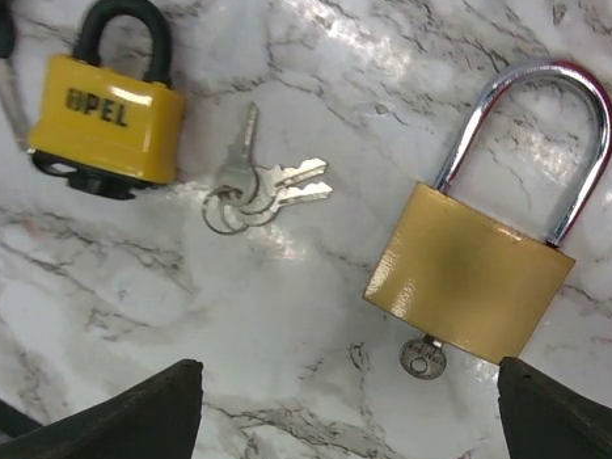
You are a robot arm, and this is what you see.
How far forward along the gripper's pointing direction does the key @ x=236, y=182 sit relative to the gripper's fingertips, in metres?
0.089 metres
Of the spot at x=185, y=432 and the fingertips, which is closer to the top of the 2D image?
the fingertips
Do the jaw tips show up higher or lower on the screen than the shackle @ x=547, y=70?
lower
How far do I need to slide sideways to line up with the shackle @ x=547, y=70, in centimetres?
right by 7.0 centimetres
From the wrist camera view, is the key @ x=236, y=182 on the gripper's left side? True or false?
true
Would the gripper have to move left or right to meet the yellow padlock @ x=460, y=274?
right
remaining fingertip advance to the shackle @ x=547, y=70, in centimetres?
9.8 centimetres
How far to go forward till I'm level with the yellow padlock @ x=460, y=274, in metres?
0.052 metres
